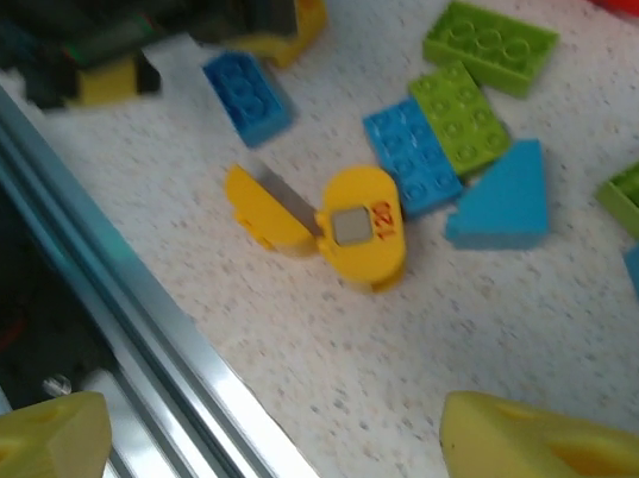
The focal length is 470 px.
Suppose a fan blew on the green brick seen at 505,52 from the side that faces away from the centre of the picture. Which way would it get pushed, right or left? left
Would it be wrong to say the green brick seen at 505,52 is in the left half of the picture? yes
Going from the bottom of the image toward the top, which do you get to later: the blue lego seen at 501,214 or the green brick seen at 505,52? the green brick
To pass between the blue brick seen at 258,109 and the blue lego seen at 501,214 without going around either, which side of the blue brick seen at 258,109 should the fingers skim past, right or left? right
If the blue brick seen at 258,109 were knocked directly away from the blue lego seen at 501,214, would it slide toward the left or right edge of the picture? left
